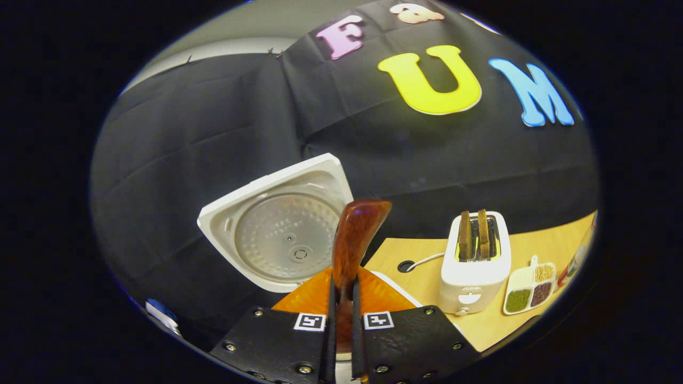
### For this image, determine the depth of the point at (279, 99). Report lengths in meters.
0.636 m

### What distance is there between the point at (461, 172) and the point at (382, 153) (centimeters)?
29.5 cm

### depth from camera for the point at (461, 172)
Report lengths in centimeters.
45.2 cm

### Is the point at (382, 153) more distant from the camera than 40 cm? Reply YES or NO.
YES

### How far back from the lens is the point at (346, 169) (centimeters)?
70.9 cm

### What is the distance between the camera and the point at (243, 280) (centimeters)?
72.8 cm

